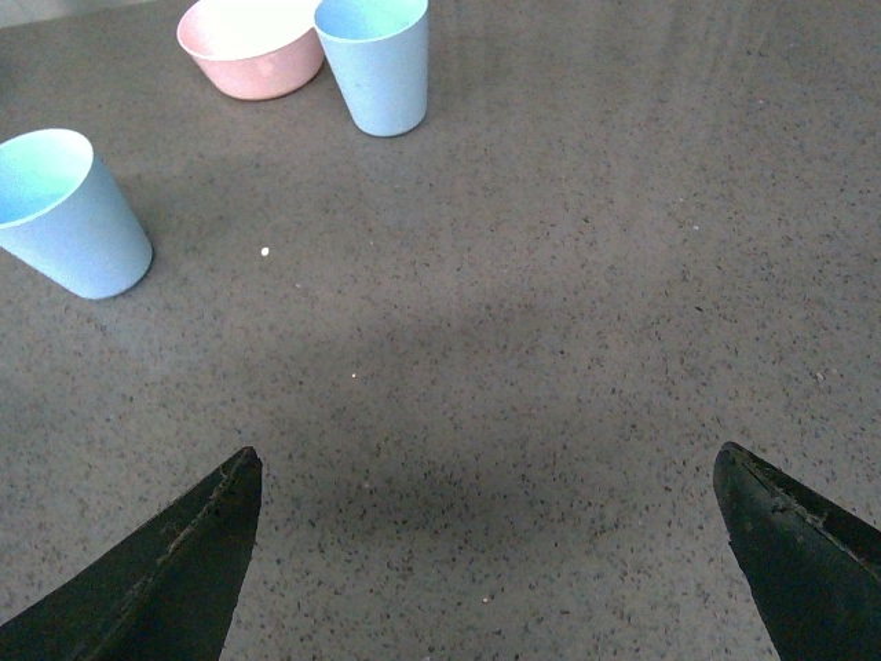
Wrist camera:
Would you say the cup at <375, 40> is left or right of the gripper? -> left
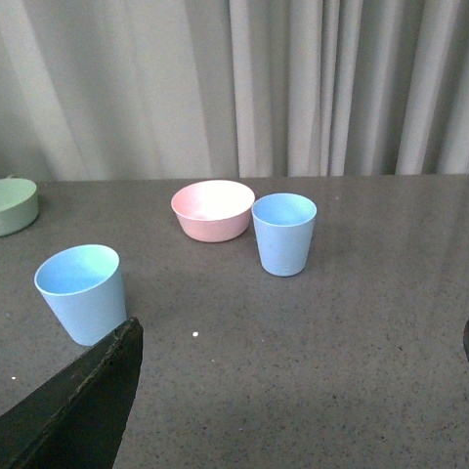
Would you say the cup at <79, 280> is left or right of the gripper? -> left
